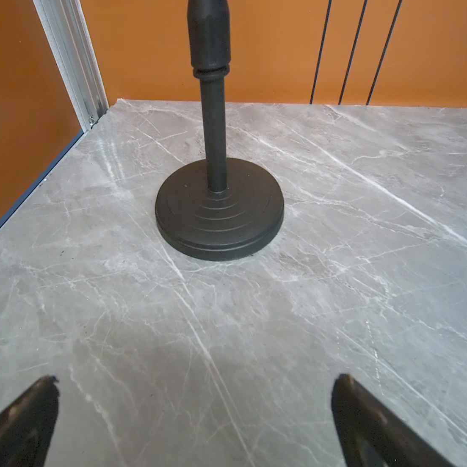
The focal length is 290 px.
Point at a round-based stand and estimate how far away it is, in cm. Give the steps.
Position in the image: (215, 226)
Edges: (155, 214), (283, 205)
Apparent span = √((283 - 155)² + (214 - 205)²) = 128 px
Real span ≈ 10.6 cm
Depth = focal length · real span / apparent span = 290 · 10.6 / 128 = 24.0 cm
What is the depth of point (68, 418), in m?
0.16
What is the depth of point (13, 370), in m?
0.18
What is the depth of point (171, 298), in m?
0.20
